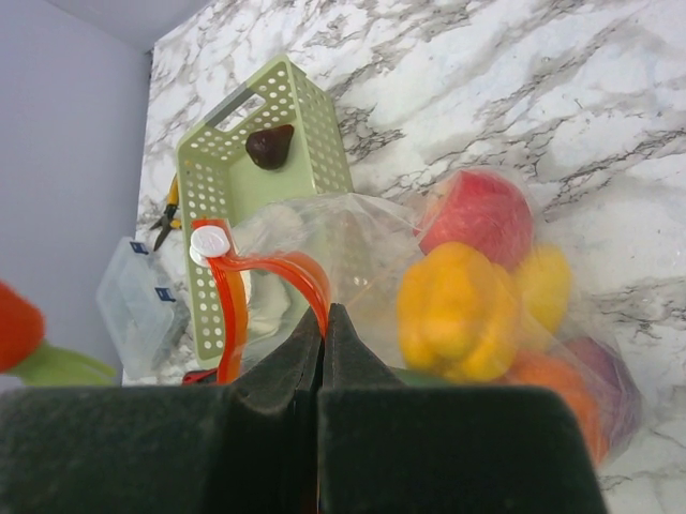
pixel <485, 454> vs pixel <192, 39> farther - pixel <192, 39>
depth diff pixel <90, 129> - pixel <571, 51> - 41 centimeters
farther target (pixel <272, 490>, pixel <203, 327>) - pixel <203, 327>
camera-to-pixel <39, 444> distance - 3 centimeters
